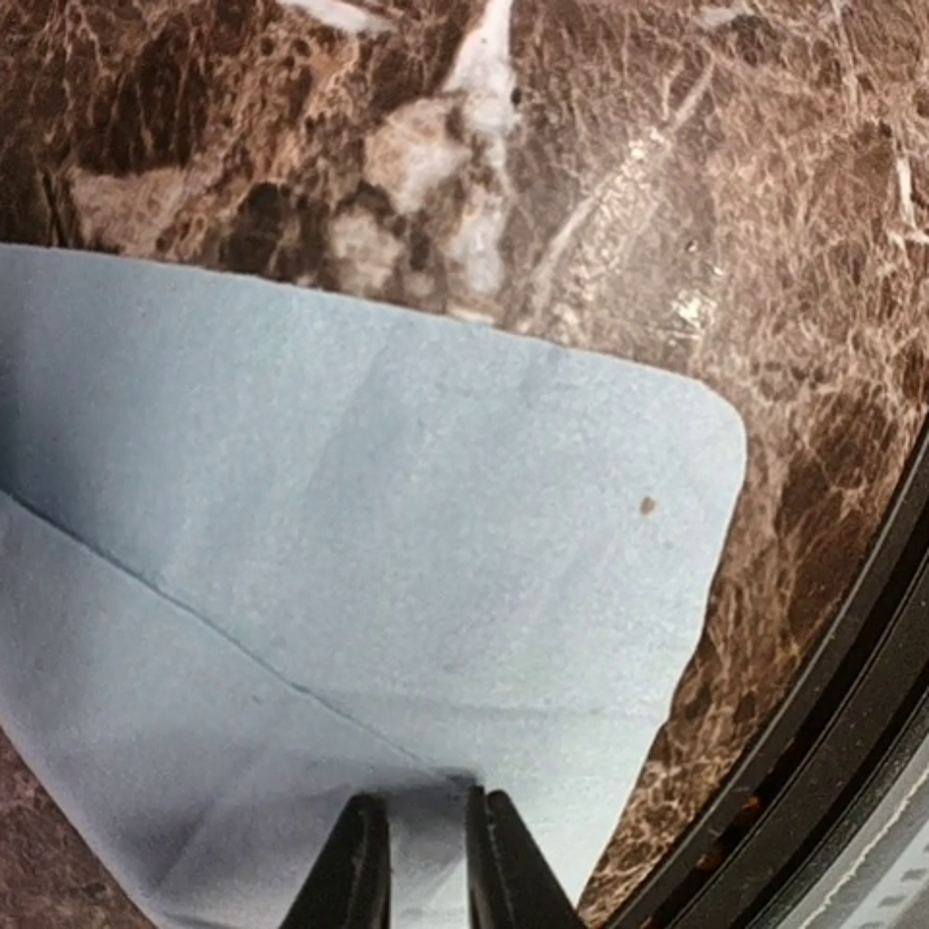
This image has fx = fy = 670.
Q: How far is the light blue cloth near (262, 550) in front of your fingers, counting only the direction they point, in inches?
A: 0.3 in.
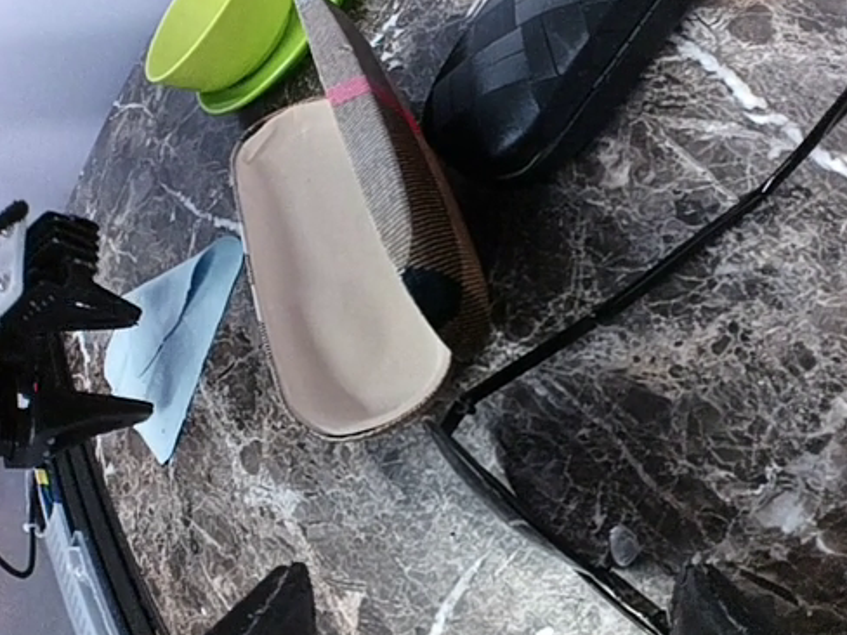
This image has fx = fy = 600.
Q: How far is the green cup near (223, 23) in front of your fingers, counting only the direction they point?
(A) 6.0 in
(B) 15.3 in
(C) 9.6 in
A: (C) 9.6 in
